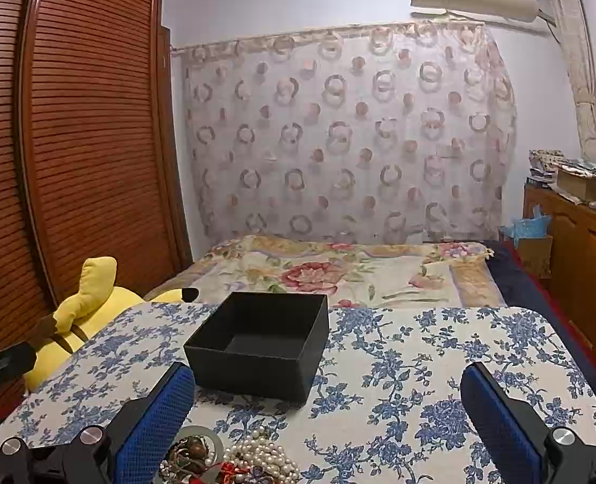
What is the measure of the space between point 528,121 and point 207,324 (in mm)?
2387

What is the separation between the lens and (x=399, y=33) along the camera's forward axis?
1817 mm

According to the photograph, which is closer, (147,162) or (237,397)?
(237,397)

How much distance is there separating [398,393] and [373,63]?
2151 millimetres

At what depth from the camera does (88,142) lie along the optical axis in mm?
955

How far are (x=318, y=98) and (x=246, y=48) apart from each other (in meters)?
0.661

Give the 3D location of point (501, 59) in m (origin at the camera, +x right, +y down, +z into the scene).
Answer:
(1.326, -1.296, 1.669)

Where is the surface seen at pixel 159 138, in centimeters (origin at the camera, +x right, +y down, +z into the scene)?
(-63.0, -47.6, 135.4)

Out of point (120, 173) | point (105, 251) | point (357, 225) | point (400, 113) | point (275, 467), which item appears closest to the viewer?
point (275, 467)

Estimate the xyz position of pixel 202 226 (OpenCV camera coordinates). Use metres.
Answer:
(-0.752, -0.133, 2.534)

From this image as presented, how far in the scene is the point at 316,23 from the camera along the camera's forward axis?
1.929m

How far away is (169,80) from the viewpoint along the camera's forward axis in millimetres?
2061

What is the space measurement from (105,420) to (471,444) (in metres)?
0.372

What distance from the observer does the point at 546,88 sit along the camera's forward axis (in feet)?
5.349

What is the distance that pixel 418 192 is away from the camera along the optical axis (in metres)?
2.099

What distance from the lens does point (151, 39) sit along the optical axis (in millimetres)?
1197

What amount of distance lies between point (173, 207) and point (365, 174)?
126.0cm

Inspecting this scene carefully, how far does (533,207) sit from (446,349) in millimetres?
1994

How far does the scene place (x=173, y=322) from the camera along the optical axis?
0.484 metres

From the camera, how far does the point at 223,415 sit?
0.955 ft

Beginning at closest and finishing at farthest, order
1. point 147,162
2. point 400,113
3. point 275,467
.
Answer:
point 275,467
point 147,162
point 400,113

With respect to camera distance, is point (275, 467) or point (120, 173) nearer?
point (275, 467)

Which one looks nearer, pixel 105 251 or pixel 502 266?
pixel 105 251
